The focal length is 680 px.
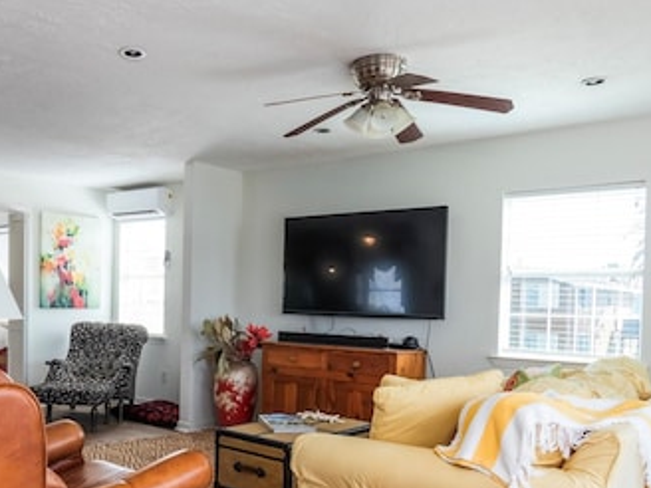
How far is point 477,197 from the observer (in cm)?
524

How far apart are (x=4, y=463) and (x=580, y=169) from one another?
4.23 meters

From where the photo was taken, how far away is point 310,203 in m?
6.03

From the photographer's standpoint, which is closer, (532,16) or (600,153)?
(532,16)

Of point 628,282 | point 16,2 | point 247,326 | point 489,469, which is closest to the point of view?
point 489,469

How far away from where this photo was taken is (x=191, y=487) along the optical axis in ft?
6.77

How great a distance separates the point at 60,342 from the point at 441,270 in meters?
3.98

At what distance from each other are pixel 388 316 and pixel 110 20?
329cm

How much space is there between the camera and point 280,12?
2.87 m

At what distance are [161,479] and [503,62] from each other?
2638 millimetres

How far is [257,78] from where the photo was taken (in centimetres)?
368

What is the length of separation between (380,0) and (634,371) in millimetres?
2220

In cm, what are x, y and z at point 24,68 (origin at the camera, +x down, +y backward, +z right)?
(-92, -341, -157)

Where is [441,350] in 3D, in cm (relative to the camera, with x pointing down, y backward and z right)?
(81, -527, 84)

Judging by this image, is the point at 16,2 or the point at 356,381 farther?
the point at 356,381

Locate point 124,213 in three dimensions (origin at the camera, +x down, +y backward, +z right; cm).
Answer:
(-33, -699, -214)

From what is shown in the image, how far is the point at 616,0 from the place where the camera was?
9.66ft

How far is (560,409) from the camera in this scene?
228 centimetres

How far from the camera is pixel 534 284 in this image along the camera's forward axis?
5.03m

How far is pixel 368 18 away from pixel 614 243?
8.64ft

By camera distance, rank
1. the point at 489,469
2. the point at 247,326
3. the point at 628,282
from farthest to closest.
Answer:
1. the point at 247,326
2. the point at 628,282
3. the point at 489,469

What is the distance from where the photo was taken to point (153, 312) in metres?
7.02

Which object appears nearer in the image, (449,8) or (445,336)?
(449,8)
